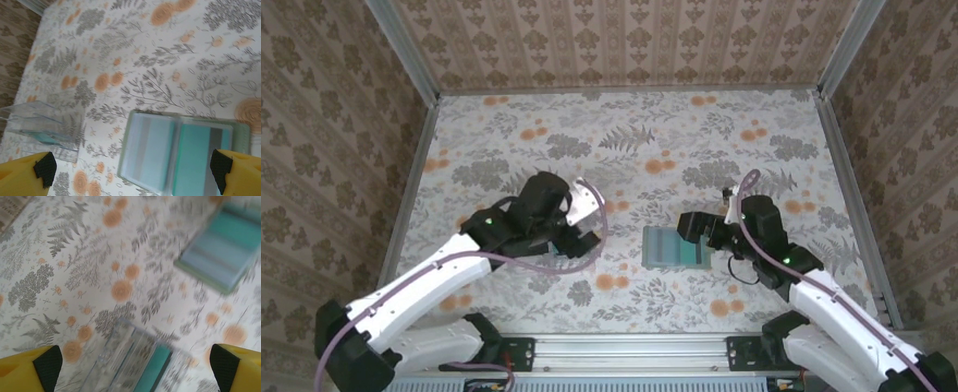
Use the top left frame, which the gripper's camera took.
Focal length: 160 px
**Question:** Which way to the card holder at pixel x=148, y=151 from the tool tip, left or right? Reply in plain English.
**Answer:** It's right for the card holder at pixel x=148, y=151.

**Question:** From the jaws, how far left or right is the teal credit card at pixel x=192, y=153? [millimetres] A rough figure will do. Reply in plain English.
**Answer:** Just about 70 mm right.

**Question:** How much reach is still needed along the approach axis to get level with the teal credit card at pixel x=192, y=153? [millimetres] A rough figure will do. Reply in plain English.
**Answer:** Roughly 70 mm ahead of the tips.

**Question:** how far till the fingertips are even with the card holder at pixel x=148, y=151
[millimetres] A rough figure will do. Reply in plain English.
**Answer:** 95 mm ahead.

